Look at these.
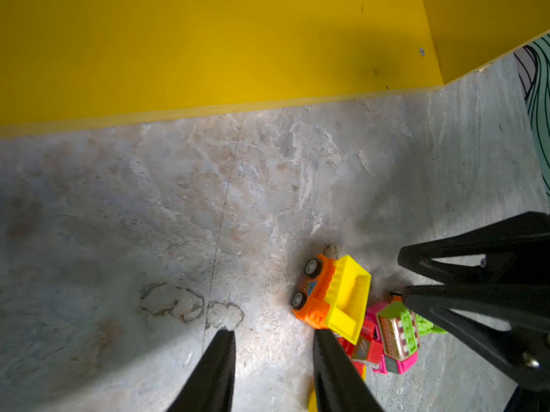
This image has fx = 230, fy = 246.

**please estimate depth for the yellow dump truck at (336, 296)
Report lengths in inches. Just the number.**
5.3

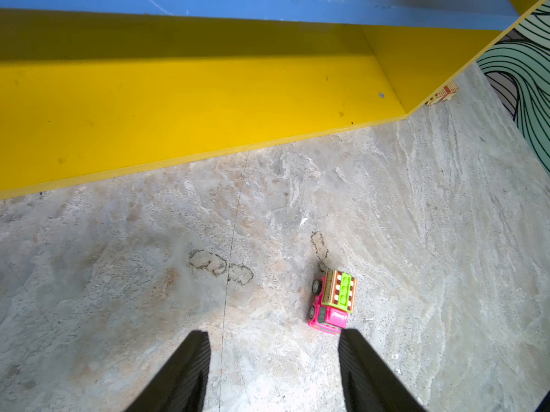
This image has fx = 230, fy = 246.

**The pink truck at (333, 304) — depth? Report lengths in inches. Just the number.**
7.6

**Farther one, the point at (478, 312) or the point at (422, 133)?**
point at (422, 133)

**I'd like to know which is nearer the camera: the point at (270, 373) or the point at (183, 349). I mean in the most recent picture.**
point at (183, 349)

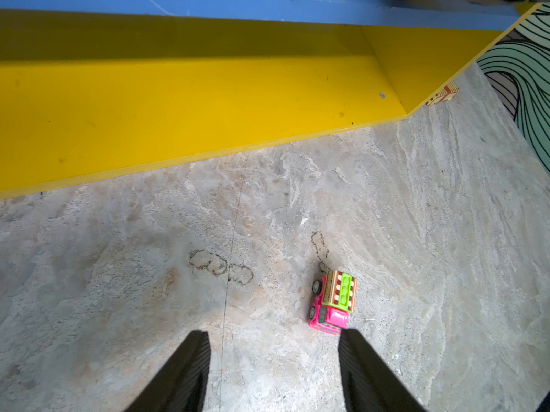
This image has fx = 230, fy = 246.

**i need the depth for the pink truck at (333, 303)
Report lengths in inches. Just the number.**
7.6

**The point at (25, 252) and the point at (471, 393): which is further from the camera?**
point at (471, 393)

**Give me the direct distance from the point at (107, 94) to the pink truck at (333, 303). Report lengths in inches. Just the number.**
10.4

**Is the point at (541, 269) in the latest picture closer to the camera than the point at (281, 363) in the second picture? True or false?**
False

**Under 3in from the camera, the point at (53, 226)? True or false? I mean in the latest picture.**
False

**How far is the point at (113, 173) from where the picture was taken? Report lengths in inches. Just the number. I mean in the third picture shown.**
7.8

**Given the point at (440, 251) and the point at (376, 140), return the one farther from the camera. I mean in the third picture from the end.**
point at (376, 140)

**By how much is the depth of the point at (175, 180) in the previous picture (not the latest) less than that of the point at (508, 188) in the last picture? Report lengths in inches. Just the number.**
6.7

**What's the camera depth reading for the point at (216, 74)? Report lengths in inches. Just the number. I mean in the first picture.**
5.6

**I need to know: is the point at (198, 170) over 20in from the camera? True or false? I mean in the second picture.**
False

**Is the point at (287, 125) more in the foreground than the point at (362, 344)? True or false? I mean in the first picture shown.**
False

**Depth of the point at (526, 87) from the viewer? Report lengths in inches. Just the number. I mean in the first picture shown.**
17.9

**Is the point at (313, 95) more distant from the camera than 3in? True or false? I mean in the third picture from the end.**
True

